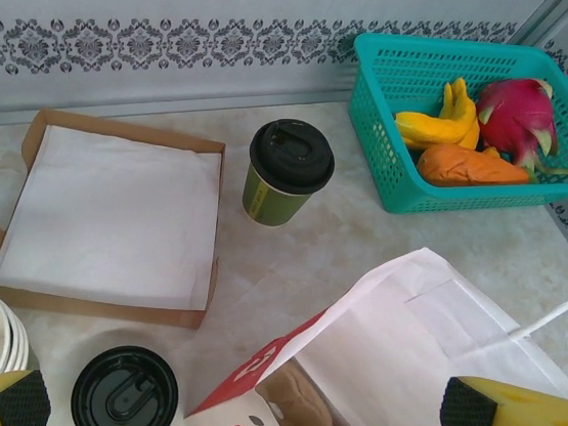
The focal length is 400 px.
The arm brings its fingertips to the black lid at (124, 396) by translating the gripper 0.109m to the left, 0.209m down and 0.197m forward.
